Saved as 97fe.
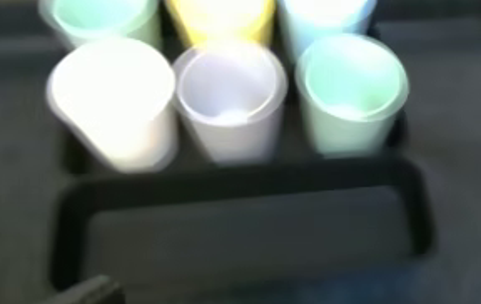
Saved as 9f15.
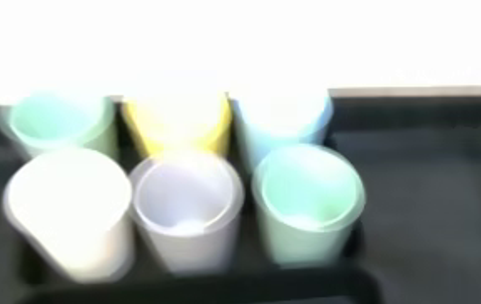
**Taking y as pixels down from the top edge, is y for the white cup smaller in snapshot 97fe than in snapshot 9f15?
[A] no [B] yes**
B

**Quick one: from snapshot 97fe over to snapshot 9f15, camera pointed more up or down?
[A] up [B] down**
A

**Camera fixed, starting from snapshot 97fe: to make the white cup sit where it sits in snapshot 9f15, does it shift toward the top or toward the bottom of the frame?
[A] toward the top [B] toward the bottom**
B

